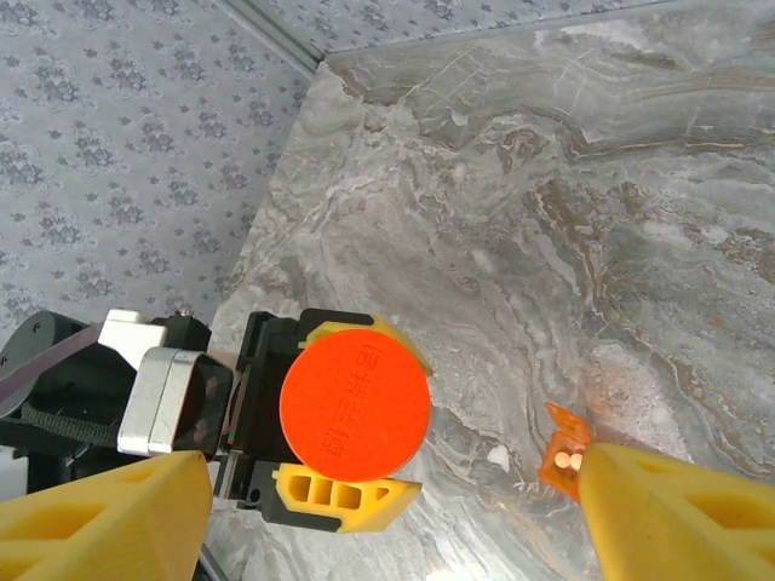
12 cm wide hole, the orange round cap near (x=354, y=396) pass or not
Return a boolean.

true

What's the camera depth reading for the orange round cap near (x=354, y=396)? Tell me briefly.

The range from the camera to the orange round cap near (x=354, y=396) is 15.6 cm.

How far away does the white fleck near (x=499, y=454) sit from the point where this was shot? Tell me briefly.

The white fleck near (x=499, y=454) sits 39.3 cm from the camera.

distance from the orange round cap near (x=354, y=396) to the white fleck near (x=499, y=454)? Tell me briefly.

Straight-line distance, the orange round cap near (x=354, y=396) to the white fleck near (x=499, y=454): 27.8 cm.

